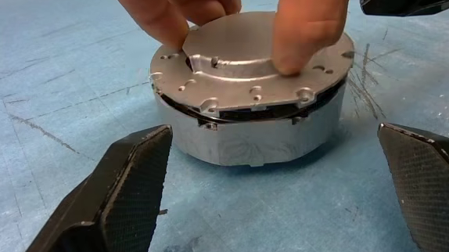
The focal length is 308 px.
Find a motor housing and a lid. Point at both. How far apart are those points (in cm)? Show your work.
Motor housing: at (250, 142), depth ≈ 12.3 cm
Lid: at (243, 67), depth ≈ 12.0 cm
Difference across the image ≈ 2.9 cm
Depth difference = 12.3 - 12.0 = 0.3 cm
Total distance = √(difference across the image² + depth difference²) = √(2.9² + 0.3²) = 2.9 cm
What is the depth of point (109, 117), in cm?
17.6
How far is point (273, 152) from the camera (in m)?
0.127
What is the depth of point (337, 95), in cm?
12.8
